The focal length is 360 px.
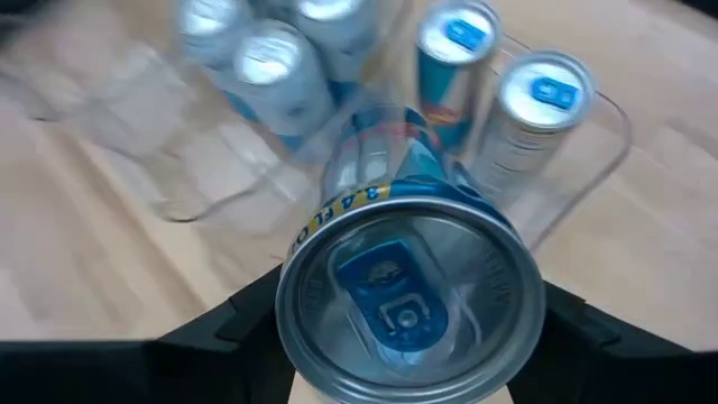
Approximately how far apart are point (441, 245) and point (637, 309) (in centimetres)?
30.4

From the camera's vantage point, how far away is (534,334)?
0.071 metres

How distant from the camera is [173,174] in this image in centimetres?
39.3

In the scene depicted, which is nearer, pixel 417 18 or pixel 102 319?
pixel 102 319

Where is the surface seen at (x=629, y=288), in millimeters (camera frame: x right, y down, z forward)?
(217, 68, 291)

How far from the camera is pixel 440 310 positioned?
7.5 cm

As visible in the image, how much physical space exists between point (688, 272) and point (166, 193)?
19.09 inches

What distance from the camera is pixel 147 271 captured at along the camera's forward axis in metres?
0.361

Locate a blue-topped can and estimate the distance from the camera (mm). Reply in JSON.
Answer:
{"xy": [408, 302], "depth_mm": 75}

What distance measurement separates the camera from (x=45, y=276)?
14.86 inches

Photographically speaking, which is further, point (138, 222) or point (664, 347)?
point (138, 222)

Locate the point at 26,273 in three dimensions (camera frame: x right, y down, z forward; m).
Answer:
(-0.357, 0.073, 0.382)

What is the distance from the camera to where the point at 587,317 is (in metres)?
0.068

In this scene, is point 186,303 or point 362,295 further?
point 186,303

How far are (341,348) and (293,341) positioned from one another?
1.0cm

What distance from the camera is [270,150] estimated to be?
0.384 meters

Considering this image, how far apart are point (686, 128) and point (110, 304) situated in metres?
0.567

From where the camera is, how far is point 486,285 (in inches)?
2.90
